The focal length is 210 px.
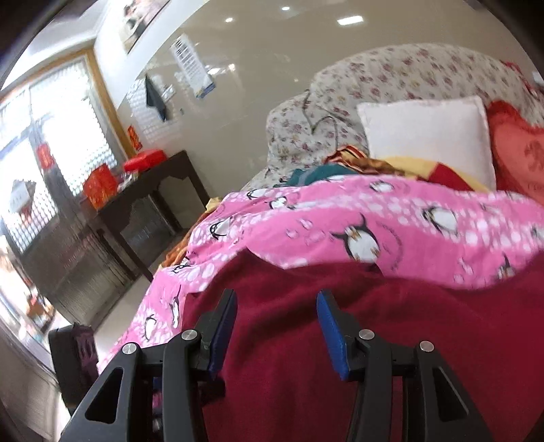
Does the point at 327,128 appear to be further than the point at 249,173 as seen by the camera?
No

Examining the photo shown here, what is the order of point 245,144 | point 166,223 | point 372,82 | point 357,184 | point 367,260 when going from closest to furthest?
point 367,260, point 357,184, point 372,82, point 245,144, point 166,223

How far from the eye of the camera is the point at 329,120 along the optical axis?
23.22 inches

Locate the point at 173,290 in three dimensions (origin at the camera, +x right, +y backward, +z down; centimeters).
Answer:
(-14.1, -27.0, 7.0)

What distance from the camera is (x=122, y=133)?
1.575m

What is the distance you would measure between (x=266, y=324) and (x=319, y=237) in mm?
106

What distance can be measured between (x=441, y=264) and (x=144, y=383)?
0.244 meters

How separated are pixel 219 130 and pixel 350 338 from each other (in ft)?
4.575

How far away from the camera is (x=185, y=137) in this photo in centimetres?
135.3

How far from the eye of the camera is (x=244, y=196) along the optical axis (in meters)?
0.491

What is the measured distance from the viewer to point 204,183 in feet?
5.217

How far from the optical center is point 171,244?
2.125 metres

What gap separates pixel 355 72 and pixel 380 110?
170 mm

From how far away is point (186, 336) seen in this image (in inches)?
2.91

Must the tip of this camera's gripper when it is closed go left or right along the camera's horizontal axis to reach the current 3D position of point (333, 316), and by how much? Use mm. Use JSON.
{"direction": "right", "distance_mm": 26}

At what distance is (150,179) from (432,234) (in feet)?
5.122

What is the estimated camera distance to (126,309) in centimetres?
152.6

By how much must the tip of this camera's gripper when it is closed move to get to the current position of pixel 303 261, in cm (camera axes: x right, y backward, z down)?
(2.9, -7.6, -1.7)

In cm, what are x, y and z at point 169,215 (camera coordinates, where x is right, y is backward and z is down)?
(-115.2, -211.6, -29.3)

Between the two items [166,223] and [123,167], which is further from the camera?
[166,223]

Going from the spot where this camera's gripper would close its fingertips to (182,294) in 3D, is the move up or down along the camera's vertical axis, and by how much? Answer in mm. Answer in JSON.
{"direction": "down", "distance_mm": 33}

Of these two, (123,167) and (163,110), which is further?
(123,167)

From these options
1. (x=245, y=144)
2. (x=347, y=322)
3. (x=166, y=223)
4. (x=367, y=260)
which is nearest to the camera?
(x=347, y=322)

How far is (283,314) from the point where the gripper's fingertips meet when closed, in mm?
26

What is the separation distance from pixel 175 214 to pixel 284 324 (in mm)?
2257

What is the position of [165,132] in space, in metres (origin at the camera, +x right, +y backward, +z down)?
(-0.890, -1.399, -0.903)

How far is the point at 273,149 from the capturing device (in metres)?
0.758
